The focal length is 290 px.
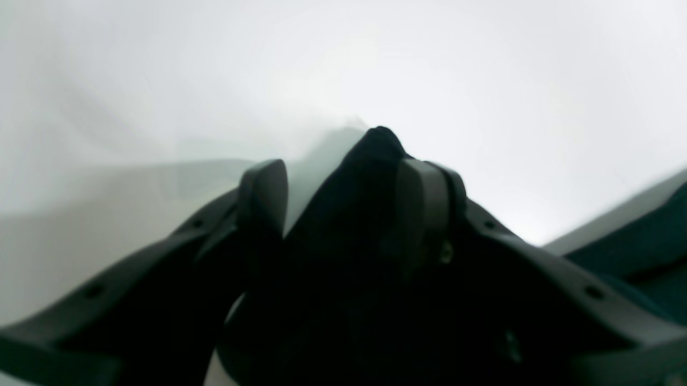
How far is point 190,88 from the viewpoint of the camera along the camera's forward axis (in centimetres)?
11.5

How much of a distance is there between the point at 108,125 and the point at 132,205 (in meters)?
0.03

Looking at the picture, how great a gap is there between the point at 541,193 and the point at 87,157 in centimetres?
19.9

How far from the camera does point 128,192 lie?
10.9 cm

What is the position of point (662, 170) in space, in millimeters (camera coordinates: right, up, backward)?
(182, 15, -166)

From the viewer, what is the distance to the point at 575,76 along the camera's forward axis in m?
0.15

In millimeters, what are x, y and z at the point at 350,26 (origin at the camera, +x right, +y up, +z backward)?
(1, 76, -130)

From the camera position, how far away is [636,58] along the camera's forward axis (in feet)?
0.54

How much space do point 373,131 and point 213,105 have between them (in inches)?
2.64

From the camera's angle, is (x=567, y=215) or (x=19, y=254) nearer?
(x=19, y=254)

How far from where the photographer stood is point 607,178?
0.515ft

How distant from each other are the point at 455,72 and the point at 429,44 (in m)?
0.02

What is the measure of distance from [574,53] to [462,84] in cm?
7.2

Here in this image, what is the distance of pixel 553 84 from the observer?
0.498ft

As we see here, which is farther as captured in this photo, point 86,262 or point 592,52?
point 592,52

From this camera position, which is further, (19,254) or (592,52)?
(592,52)

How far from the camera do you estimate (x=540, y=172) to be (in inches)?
5.83

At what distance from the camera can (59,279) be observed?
0.10m

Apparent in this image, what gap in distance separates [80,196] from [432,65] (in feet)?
0.51

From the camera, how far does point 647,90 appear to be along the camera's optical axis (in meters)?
0.17

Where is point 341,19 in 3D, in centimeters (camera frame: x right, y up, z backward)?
(-0.3, 7.9, -12.9)
